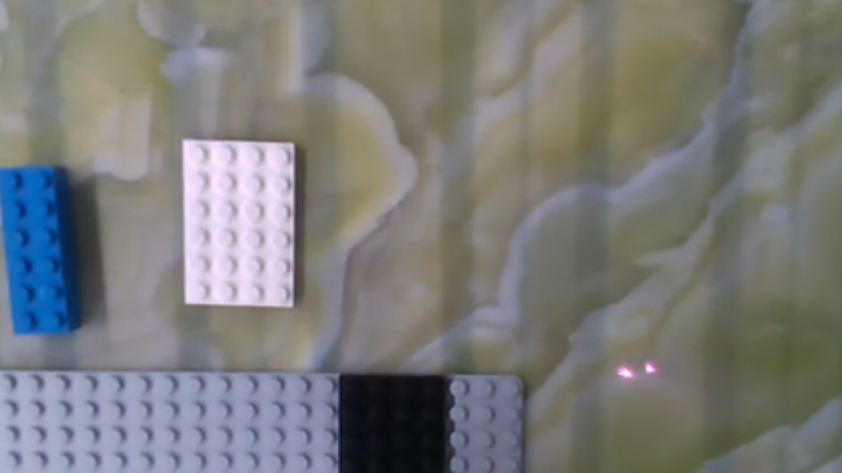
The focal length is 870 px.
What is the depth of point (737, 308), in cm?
26.1
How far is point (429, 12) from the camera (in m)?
0.25
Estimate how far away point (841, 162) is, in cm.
25.4
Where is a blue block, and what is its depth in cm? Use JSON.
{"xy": [35, 197], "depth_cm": 24.6}
